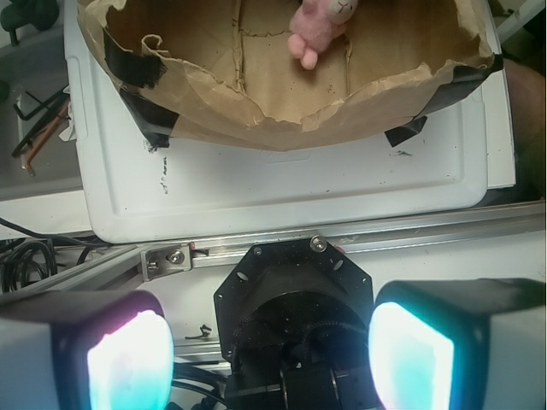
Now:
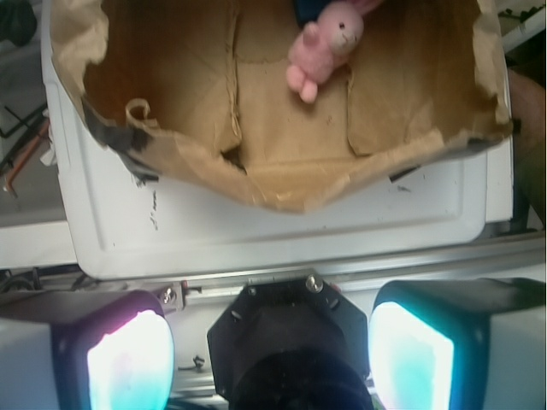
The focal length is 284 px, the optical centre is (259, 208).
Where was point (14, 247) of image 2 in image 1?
[31, 220]
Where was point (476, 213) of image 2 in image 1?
[478, 177]
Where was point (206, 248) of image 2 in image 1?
[213, 212]
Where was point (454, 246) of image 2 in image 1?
[456, 210]
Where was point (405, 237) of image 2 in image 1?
[407, 200]
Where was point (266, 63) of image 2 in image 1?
[270, 35]
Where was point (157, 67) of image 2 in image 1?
[170, 40]
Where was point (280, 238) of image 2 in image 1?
[285, 202]
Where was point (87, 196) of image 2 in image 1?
[103, 163]
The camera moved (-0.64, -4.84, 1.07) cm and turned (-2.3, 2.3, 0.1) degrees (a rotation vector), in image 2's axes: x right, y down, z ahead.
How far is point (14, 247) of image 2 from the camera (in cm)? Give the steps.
Same point in image 1: (31, 220)
Lens distortion: too large to triangulate
Estimated depth ≈ 34.1 cm
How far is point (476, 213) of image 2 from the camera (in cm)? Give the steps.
Same point in image 1: (478, 177)
Lens distortion: too large to triangulate
Estimated depth ≈ 27.1 cm
